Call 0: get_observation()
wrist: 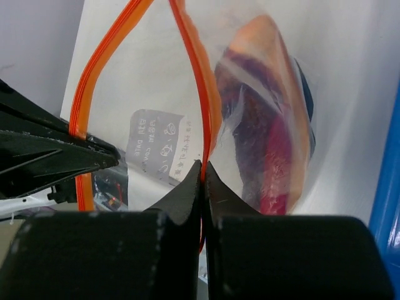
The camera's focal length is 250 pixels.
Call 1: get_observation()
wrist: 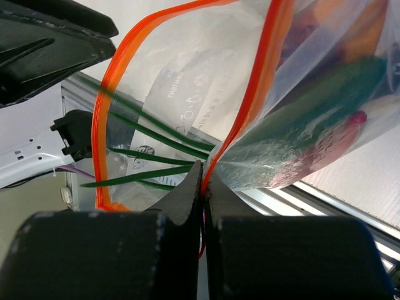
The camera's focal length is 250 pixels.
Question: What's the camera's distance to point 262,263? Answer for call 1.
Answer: 1.1 inches

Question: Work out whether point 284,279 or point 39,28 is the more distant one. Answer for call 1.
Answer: Point 39,28

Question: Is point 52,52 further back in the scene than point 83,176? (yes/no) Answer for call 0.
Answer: Yes

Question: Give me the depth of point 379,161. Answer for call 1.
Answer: 11.3 inches

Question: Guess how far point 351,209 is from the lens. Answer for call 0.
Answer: 13.8 inches

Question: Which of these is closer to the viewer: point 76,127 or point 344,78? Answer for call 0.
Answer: Point 76,127

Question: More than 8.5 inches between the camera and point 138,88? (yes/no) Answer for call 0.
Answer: Yes

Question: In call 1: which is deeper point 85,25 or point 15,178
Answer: Point 15,178

